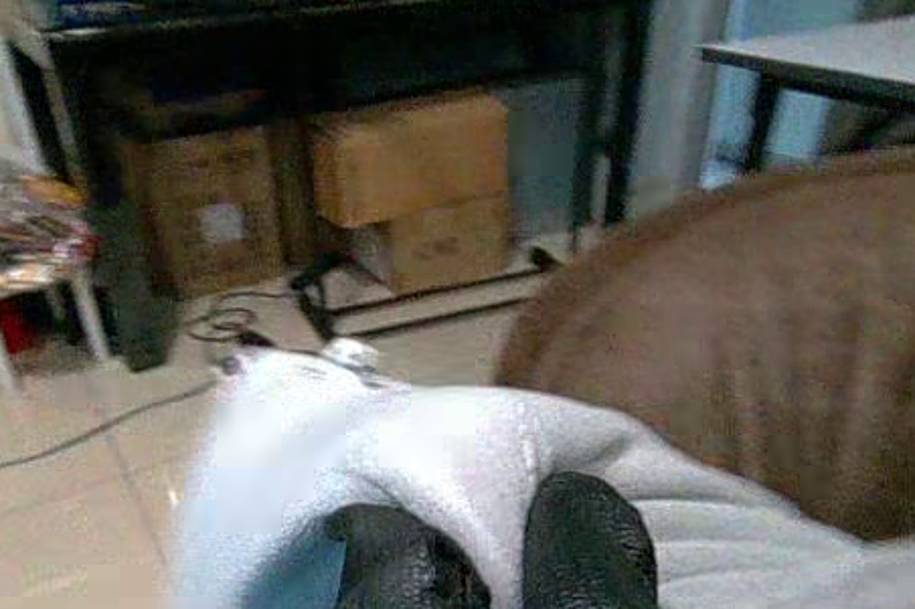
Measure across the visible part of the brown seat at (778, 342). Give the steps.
Real size ≈ 25.9 cm
Edge pixels: (778, 172), (778, 490)
Size in the image = 490 - 172 = 318 px
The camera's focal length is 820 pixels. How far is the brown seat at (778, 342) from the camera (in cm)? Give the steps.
Depth = focal length × real size / size in the image = 820 × 25.9 / 318 = 66.8 cm
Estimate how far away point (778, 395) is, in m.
0.649
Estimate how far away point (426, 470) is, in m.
0.084
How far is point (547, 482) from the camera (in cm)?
8.6
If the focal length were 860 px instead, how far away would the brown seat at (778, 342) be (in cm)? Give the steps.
Depth = focal length × real size / size in the image = 860 × 25.9 / 318 = 70.0 cm
